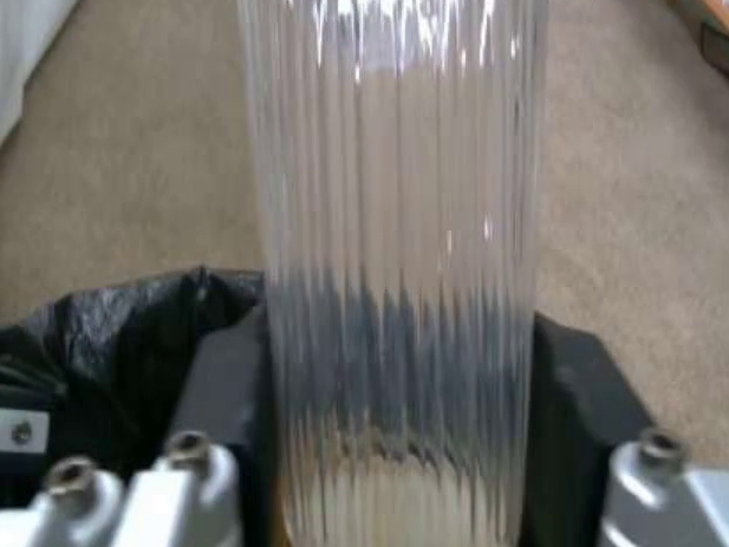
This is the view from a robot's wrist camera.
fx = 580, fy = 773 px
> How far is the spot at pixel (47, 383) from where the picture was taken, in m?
0.174 m
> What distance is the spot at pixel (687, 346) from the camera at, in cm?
84.6 cm
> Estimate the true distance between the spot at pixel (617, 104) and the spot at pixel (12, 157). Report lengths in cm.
112.0 cm
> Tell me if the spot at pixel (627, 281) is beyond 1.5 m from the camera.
no
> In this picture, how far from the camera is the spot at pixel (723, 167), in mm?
1163 mm
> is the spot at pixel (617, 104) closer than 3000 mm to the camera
yes
